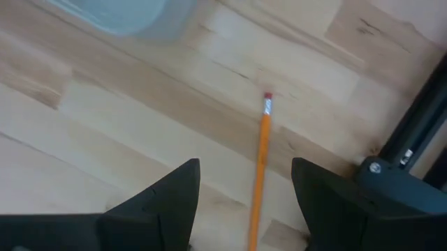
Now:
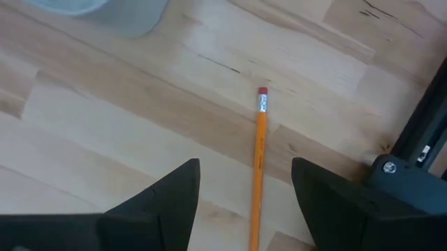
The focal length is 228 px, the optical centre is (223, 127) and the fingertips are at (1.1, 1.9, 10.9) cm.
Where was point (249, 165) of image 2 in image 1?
[252, 160]
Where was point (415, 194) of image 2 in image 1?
[396, 192]
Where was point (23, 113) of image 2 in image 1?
[59, 106]
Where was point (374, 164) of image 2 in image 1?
[362, 164]
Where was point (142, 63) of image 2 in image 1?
[164, 67]
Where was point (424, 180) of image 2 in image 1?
[406, 181]
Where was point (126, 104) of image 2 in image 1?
[148, 101]
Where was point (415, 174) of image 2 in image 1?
[397, 175]
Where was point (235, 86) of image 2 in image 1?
[244, 90]
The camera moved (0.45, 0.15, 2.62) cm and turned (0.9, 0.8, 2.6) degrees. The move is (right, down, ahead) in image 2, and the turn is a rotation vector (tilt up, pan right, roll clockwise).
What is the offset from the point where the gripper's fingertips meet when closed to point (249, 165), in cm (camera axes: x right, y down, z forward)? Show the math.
Match in image 1: (252, 160)
Lens distortion: small
With the camera's turn undone = (252, 160) rotated by (-0.9, -0.8, -2.6) degrees = (250, 162)
Shift in y = 162 - 165 = -3 px, too small to triangulate
Estimated depth ≈ 19.3 cm
Right of the camera = (x - centre x) × depth / focal length = (249 - 223) × 19.3 / 228 = 2.2 cm
Down from the camera = (y - centre y) × depth / focal length = (165 - 127) × 19.3 / 228 = 3.2 cm
Offset = (right, down, depth) - fingertips = (2.2, 3.2, 19.3) - (1.1, 1.9, 10.9) = (1.1, 1.3, 8.4) cm
Between the fingers? no
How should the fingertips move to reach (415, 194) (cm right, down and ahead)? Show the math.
Match in image 1: (396, 192)
Lens distortion: small
With the camera's turn undone = (396, 192) rotated by (-0.9, -0.8, -2.6) degrees = (395, 187)
Shift in x = 395 - 415 = -20 px
Pixels from centre = 395 - 223 = 172 px
Depth = (focal length × move right - pixels from centre × move ahead) / shift = (228 × 0.45 - 172 × 2.62) / (-20) = (102.6 - 450.64) / (-20) = -348.04 / (-20) = 17.4 cm
Right of the camera ≈ 14.8 cm
Down from the camera ≈ 5.2 cm
Offset = (right, down, depth) - fingertips = (14.8, 5.2, 17.4) - (1.1, 1.9, 10.9) = (13.7, 3.3, 6.5) cm
Between the fingers? no
